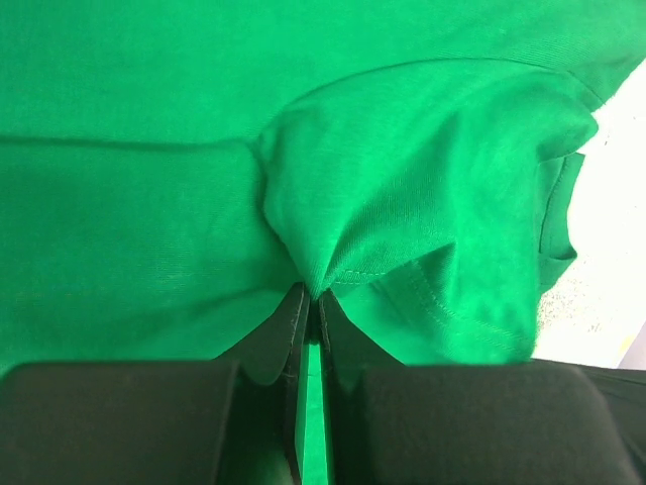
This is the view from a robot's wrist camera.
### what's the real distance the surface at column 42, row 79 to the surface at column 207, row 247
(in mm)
64 mm

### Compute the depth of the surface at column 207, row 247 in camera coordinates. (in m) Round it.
0.14 m

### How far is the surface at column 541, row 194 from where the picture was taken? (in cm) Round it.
23 cm

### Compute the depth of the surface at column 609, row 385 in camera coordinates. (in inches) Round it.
7 in

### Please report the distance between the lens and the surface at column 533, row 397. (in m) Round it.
0.03 m

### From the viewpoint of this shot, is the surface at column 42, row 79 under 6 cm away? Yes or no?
no

